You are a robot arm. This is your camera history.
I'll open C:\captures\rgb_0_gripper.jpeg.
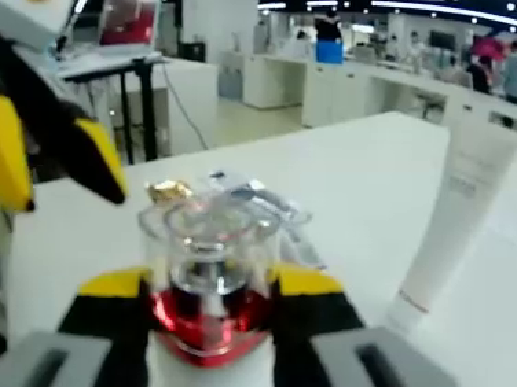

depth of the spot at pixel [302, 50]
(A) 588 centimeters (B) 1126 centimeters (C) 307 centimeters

(C)

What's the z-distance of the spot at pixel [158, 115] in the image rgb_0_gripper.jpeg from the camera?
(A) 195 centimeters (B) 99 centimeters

(A)

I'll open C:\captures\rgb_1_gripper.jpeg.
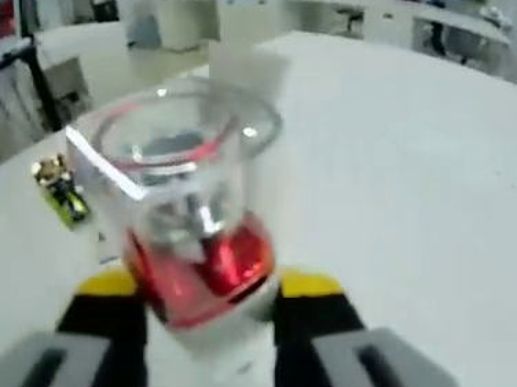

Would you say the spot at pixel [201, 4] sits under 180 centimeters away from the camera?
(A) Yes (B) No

(B)

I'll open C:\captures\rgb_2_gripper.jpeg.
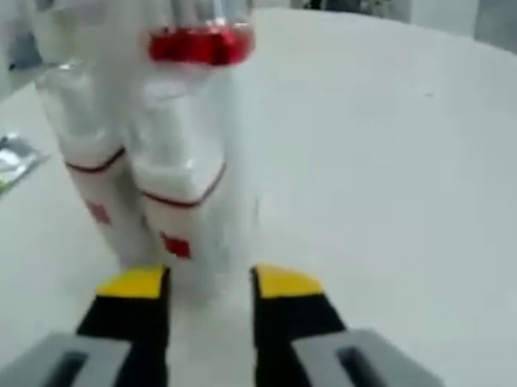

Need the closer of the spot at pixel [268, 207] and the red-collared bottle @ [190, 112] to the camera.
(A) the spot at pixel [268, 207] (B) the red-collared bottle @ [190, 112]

(B)

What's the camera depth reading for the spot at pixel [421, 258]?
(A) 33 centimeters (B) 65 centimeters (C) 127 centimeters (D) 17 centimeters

(D)

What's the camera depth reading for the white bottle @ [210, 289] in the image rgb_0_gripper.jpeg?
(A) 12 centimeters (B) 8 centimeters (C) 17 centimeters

(B)

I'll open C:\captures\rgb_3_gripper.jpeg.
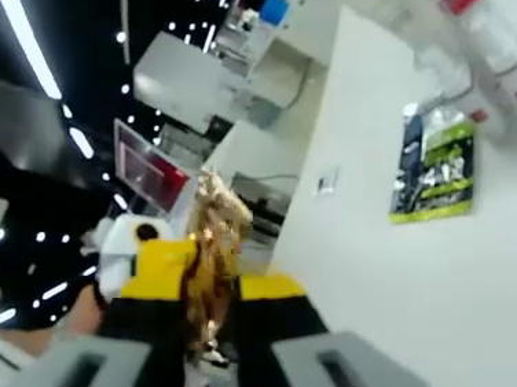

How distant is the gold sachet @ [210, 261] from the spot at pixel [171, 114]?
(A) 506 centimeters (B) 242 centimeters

(A)

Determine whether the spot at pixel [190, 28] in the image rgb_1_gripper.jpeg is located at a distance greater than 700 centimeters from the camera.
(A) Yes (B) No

(B)

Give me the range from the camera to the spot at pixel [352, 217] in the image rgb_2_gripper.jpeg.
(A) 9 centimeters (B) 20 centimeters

(B)

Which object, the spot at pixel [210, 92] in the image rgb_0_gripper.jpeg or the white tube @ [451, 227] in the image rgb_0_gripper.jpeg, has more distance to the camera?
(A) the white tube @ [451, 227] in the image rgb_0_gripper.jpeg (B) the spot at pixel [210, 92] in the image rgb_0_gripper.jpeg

(B)

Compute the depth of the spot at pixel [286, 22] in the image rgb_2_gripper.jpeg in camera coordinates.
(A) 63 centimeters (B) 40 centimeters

(A)

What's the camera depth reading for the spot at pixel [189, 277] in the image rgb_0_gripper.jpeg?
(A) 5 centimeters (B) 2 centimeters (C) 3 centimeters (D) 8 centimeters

(D)

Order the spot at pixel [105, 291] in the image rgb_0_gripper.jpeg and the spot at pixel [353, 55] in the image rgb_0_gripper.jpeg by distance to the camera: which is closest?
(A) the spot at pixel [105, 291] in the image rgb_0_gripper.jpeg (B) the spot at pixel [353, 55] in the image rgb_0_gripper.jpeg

(A)

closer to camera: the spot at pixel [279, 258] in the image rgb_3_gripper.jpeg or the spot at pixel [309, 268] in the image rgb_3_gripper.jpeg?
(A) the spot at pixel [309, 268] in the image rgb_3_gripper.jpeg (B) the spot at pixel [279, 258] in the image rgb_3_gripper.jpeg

(A)

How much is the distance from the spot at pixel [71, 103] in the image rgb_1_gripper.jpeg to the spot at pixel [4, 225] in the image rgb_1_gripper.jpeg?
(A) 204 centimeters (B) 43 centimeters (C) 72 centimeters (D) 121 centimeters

(A)

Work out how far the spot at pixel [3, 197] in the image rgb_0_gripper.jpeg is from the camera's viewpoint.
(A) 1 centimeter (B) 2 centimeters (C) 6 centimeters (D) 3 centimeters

(C)

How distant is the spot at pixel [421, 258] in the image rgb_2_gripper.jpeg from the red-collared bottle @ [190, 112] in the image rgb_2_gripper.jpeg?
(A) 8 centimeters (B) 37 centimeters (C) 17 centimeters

(C)

